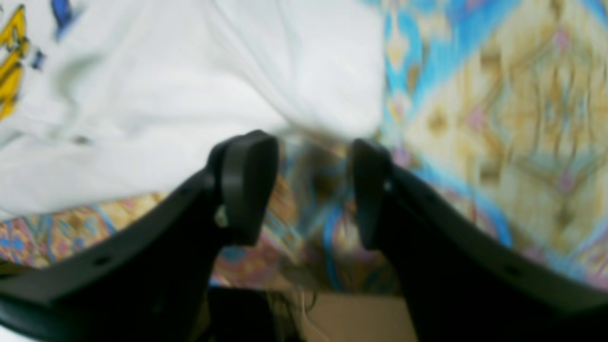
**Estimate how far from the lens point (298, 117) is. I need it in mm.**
138 mm

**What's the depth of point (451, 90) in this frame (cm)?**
11.5 cm

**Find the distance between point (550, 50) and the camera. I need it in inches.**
4.1 in

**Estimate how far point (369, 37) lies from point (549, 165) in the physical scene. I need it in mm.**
95 mm

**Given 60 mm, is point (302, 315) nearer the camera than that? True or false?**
False

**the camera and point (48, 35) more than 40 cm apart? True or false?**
False

